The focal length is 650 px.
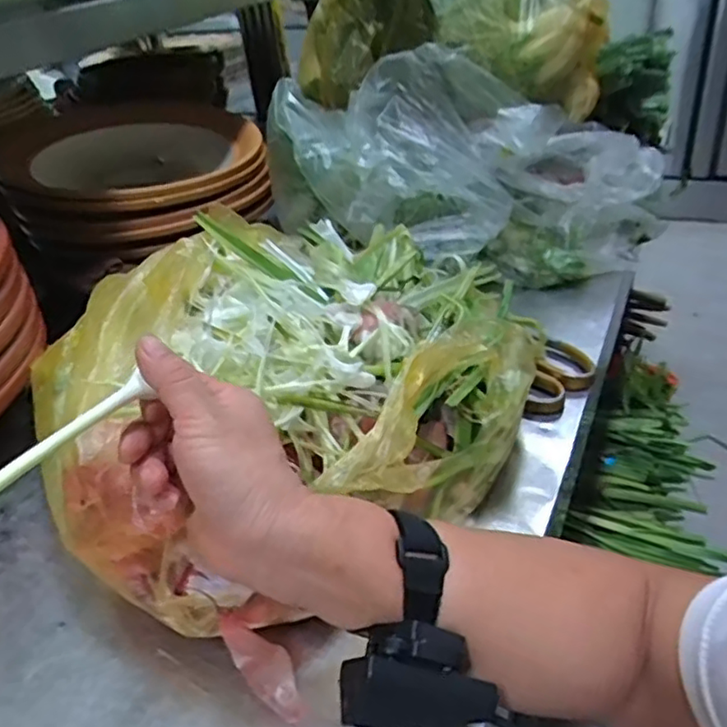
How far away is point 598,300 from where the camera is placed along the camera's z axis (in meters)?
0.711

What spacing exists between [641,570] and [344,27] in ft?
2.201

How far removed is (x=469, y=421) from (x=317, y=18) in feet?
1.890

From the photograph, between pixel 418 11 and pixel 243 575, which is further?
pixel 418 11

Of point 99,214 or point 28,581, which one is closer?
point 28,581

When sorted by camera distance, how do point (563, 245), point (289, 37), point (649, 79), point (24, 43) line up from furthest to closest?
point (289, 37) > point (24, 43) > point (649, 79) > point (563, 245)

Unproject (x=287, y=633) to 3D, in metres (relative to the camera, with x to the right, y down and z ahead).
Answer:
(-0.046, 0.165, 0.395)

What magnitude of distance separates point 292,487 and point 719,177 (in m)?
2.434

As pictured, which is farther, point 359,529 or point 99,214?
point 99,214

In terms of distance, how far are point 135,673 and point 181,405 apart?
7.48 inches

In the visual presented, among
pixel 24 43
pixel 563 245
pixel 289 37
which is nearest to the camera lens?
pixel 563 245

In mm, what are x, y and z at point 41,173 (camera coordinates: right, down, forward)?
(-448, -264, 900)

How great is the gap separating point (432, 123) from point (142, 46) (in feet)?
3.831

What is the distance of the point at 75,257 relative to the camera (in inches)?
29.92

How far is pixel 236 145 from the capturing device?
924mm

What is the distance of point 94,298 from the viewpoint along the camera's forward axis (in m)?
0.519

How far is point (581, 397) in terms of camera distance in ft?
1.799

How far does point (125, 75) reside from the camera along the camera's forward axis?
1115 millimetres

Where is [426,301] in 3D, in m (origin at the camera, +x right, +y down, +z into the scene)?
(0.053, -0.052, 0.540)

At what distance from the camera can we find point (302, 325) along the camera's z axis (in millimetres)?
452

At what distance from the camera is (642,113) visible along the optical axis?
0.909 m

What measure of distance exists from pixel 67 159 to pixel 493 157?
606 mm

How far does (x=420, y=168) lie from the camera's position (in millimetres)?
657
